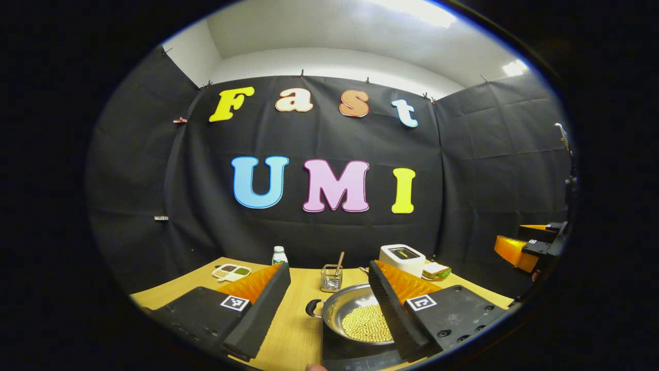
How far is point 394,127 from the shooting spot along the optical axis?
3.171 ft

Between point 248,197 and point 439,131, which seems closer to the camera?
point 248,197

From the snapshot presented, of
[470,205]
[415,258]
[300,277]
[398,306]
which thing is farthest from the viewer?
[470,205]

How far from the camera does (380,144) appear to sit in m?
0.93

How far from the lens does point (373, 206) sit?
894mm

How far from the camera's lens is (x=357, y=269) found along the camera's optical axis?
0.70m

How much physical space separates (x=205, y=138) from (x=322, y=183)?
2.677 feet

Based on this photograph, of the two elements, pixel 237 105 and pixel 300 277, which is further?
pixel 237 105

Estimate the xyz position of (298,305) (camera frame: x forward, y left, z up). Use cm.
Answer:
(40.1, 10.2, -43.2)

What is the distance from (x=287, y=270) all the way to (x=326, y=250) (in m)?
0.78

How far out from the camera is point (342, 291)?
351mm

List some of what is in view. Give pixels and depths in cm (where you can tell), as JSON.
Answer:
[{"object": "black induction cooktop", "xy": [350, 354]}, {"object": "steel pot", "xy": [344, 305], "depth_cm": 33.5}]

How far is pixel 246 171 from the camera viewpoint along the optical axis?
816 millimetres

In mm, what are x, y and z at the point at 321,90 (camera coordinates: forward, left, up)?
(915, 55, 738)

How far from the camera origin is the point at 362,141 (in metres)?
0.93

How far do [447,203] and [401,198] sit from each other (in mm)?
364

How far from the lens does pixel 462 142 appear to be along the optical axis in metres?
0.80

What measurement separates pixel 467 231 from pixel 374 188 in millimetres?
681
